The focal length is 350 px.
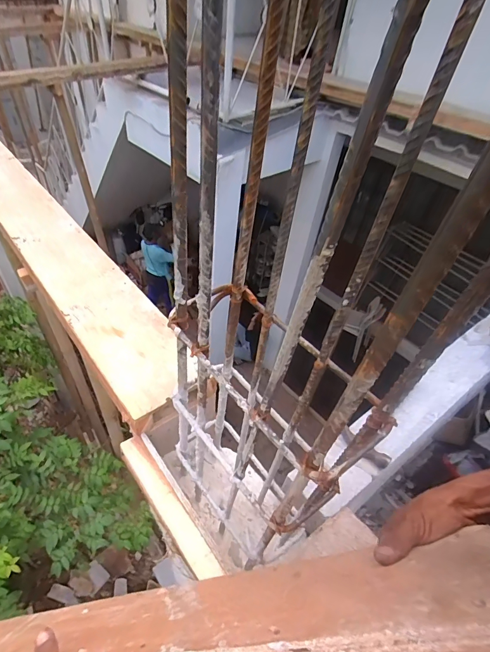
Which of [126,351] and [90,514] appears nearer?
[126,351]

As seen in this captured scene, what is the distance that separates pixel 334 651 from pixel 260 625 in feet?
0.23

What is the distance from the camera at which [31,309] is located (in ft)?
7.09

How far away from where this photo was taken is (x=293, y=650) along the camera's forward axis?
0.23 meters

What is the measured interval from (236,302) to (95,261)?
56.2cm

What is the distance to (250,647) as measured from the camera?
239mm

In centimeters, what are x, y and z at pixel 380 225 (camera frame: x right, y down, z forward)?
(9.4, -7.1, 27.3)

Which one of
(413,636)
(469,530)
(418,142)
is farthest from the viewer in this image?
(469,530)

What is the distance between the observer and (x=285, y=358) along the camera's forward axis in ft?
0.88

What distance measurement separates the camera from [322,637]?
0.22 metres

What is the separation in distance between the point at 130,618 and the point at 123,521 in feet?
4.88

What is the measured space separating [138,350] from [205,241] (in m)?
0.44

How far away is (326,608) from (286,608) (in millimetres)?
38

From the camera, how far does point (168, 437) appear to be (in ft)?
2.21

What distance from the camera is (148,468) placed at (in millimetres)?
573

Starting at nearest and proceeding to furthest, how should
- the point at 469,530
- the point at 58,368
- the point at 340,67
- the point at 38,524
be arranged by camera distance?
the point at 469,530
the point at 38,524
the point at 340,67
the point at 58,368

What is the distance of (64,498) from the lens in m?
1.51

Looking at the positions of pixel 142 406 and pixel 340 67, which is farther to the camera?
pixel 340 67

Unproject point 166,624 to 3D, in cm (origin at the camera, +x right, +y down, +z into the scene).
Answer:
(-7.9, 30.0, 32.4)

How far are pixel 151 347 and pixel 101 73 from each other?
2.25 metres

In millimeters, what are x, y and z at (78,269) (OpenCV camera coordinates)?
(-406, -134, 831)

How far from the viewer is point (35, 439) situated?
1624mm

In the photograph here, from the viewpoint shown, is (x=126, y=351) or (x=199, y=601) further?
(x=126, y=351)
